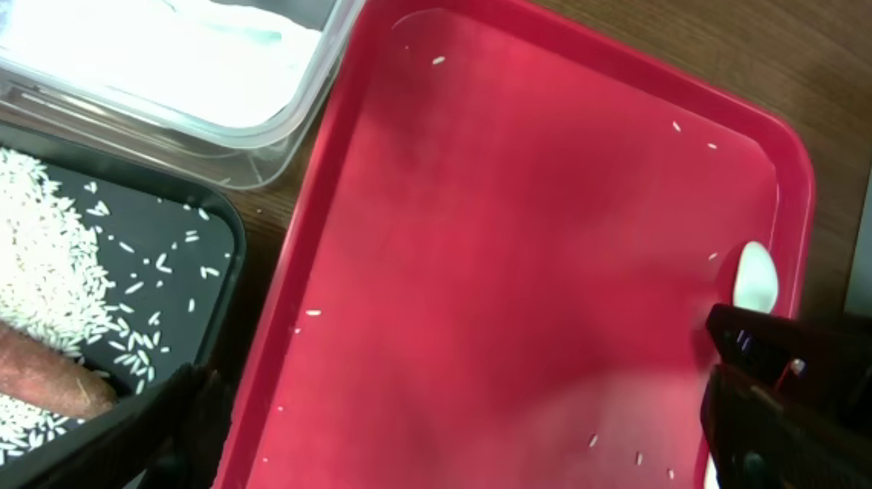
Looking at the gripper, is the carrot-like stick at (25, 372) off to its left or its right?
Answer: left
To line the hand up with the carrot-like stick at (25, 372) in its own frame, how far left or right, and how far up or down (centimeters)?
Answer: 16.9 to the left and 6.6 down
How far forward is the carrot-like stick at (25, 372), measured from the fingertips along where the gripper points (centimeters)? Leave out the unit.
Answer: 7.3
